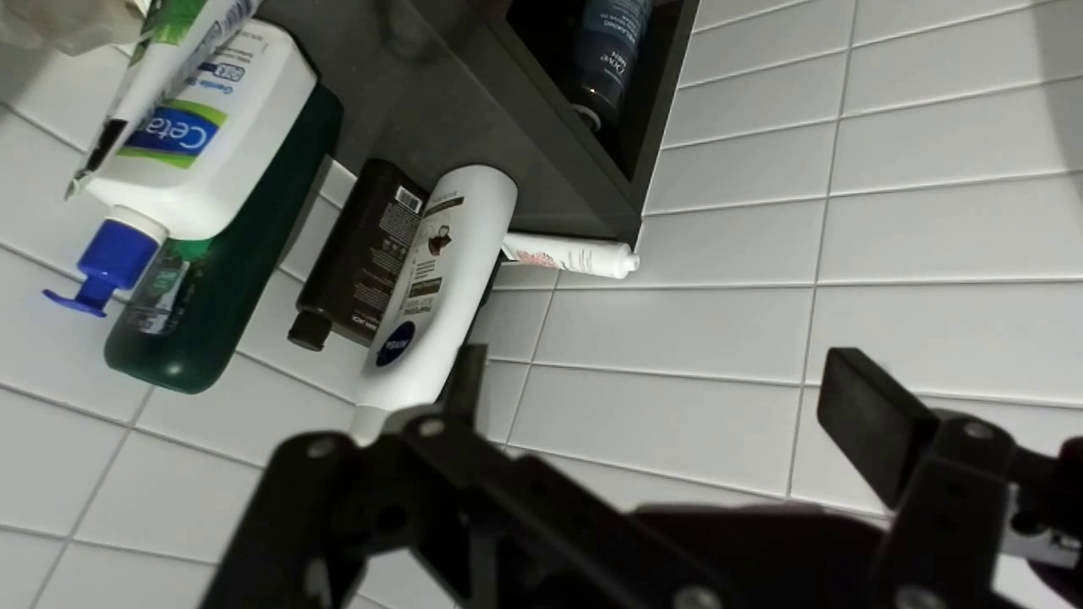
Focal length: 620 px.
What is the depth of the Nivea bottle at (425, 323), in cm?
45.0
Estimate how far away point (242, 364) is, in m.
0.470
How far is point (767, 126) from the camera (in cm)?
53.9
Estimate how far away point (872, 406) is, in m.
0.137
